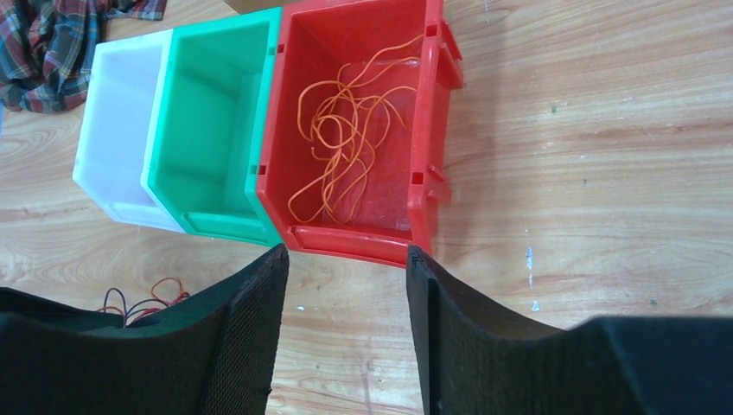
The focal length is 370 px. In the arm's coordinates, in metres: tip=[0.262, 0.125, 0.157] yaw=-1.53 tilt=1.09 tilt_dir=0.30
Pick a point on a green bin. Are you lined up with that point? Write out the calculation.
Green bin: at (216, 113)
Where the gripper would land if it went straight down: (441, 260)
Error right in the picture ≈ -0.209 m
Error up in the picture ≈ 0.142 m
Picture right, in the arm's axes = (cos(yaw), sin(yaw)) = (cos(-1.53), sin(-1.53)) = (0.041, -0.999)
Picture up, in the arm's axes = (-sin(yaw), cos(yaw)) = (0.999, 0.041)
Move = error right × picture right + error up × picture up = -0.209 × (0.041, -0.999) + 0.142 × (0.999, 0.041) = (0.133, 0.215) m
Goal = tip + move = (0.262, 0.125) + (0.133, 0.215) = (0.395, 0.340) m
Distance to move = √(0.133² + 0.215²) = 0.253 m
Lined up (within 0.02 m)? 0.253 ≥ 0.02, so no
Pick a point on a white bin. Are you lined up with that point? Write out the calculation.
White bin: at (121, 130)
Where the gripper would land if it went straight down: (441, 260)
Error right in the picture ≈ -0.331 m
Error up in the picture ≈ 0.139 m
Picture right, in the arm's axes = (cos(yaw), sin(yaw)) = (cos(-1.53), sin(-1.53)) = (0.041, -0.999)
Picture up, in the arm's axes = (-sin(yaw), cos(yaw)) = (0.999, 0.041)
Move = error right × picture right + error up × picture up = -0.331 × (0.041, -0.999) + 0.139 × (0.999, 0.041) = (0.125, 0.336) m
Goal = tip + move = (0.262, 0.125) + (0.125, 0.336) = (0.387, 0.461) m
Distance to move = √(0.125² + 0.336²) = 0.358 m
Lined up (within 0.02 m)? 0.358 ≥ 0.02, so no
